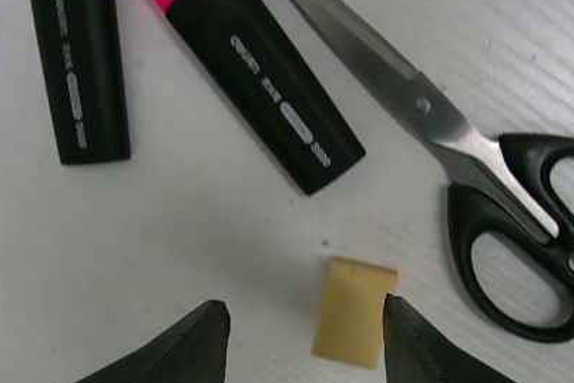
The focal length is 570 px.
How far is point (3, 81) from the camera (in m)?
0.19
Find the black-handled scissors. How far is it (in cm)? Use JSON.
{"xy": [477, 163], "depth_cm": 17.6}
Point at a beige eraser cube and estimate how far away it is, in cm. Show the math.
Pixel: (356, 312)
Edges: (341, 362), (364, 262)
Apparent size = √((364 − 341)² + (362 − 262)²) = 103 px
Physical size ≈ 3.3 cm
Depth = focal length × physical size ÷ apparent size = 570 × 3.3 ÷ 103 = 18.3 cm
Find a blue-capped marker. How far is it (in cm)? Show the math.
Pixel: (79, 49)
Edges: (36, 30), (117, 21)
Apparent size = √((117 − 36)² + (30 − 21)²) = 81 px
Physical size ≈ 2.5 cm
Depth = focal length × physical size ÷ apparent size = 570 × 2.5 ÷ 81 = 17.6 cm
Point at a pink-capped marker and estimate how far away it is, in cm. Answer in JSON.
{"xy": [241, 49], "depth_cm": 16.8}
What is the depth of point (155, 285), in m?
0.20
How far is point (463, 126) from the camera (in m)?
0.18
